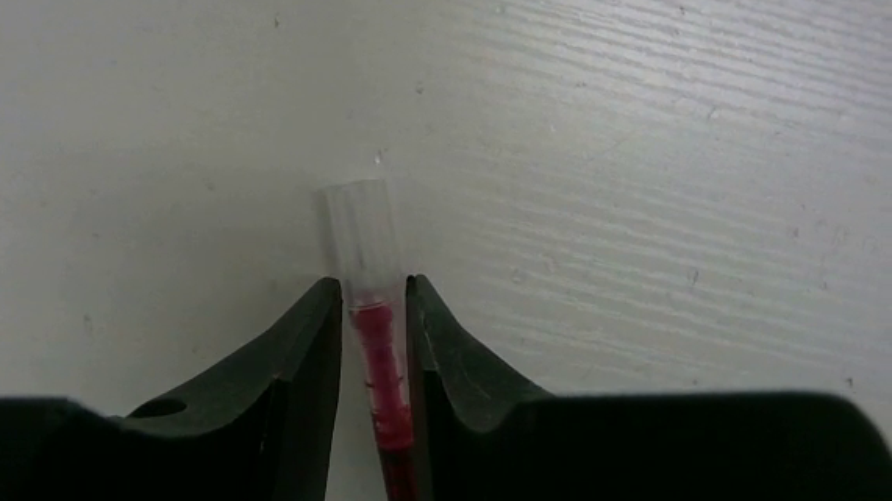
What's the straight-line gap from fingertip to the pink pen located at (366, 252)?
1.0 cm
